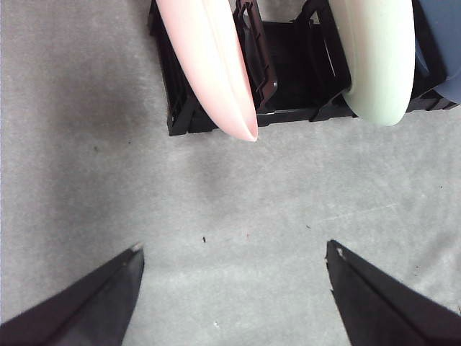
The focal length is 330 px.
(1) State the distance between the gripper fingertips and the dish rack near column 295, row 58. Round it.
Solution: The separation between the fingertips and the dish rack measures 30 centimetres.
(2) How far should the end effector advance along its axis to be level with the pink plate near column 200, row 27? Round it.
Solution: The gripper's remaining advance to be level with the pink plate is 9 centimetres.
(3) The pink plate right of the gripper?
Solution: No
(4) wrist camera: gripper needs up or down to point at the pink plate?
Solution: To be aimed dead at the pink plate, I should move in my camera view up.
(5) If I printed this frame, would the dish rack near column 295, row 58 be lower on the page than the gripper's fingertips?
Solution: No.
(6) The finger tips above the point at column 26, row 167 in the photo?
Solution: No.
